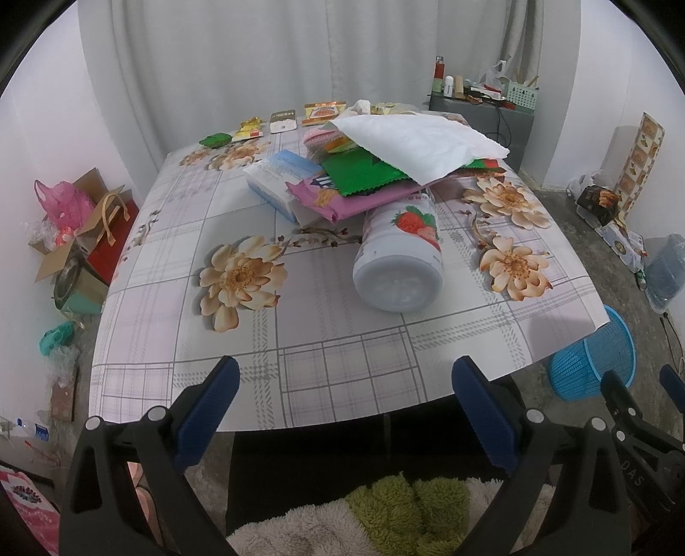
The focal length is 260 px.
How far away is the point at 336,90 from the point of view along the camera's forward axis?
877mm

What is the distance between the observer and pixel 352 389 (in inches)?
6.86

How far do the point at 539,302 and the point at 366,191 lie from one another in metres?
0.190

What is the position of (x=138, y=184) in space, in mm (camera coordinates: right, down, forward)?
(-923, -474, 861)

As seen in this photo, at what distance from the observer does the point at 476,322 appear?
0.196 m

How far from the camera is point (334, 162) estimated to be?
0.790ft

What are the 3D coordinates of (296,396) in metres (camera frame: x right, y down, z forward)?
(-0.032, 0.076, 0.174)

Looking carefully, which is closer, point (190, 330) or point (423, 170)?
point (423, 170)

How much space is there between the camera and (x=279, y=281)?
235 millimetres

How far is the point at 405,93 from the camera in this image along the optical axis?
0.890m

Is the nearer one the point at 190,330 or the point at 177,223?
the point at 190,330

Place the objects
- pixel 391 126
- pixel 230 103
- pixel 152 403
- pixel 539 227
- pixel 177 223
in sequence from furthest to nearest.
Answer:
pixel 230 103, pixel 177 223, pixel 539 227, pixel 391 126, pixel 152 403

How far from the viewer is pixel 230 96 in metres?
0.809

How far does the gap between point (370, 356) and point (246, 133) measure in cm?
50.2

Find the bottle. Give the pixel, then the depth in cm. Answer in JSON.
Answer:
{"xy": [400, 252], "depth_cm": 15.8}

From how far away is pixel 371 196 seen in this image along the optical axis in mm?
181

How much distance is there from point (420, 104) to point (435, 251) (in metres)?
1.154

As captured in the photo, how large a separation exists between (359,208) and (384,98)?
1.068 m

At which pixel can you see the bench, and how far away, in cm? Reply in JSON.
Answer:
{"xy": [300, 350], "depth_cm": 19.5}
